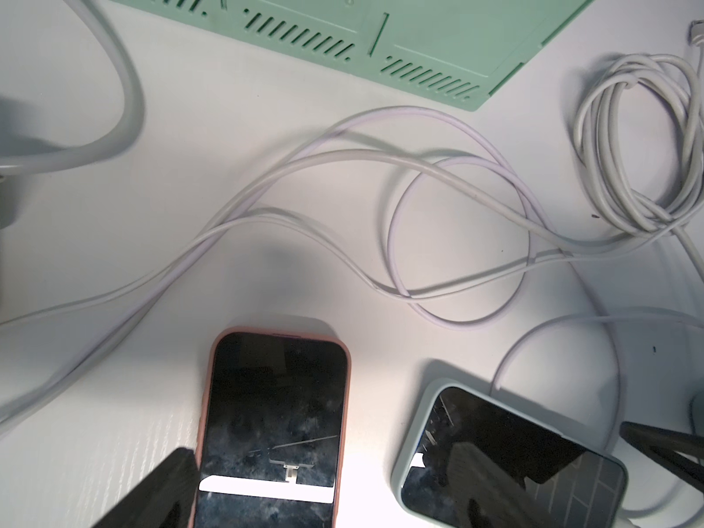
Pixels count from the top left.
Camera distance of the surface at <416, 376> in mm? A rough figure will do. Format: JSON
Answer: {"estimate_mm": 178}
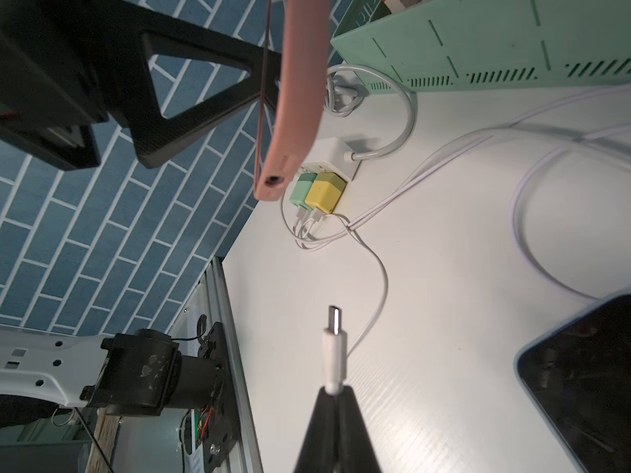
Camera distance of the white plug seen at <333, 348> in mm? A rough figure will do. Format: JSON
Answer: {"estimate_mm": 84}
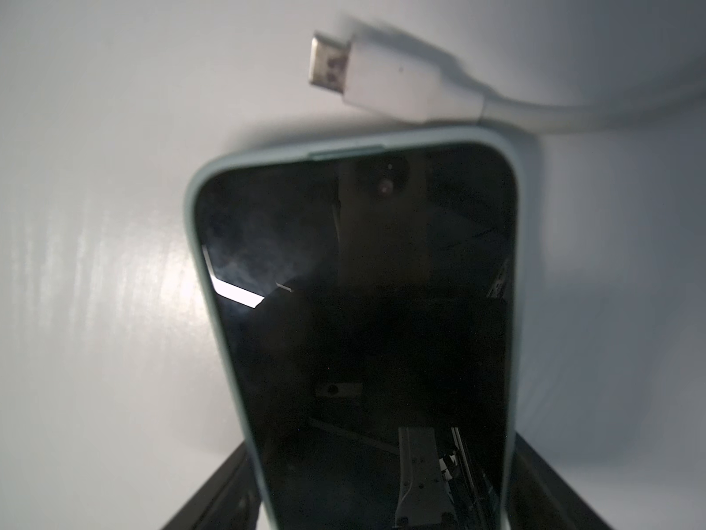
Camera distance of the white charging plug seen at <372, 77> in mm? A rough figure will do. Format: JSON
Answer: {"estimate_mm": 62}
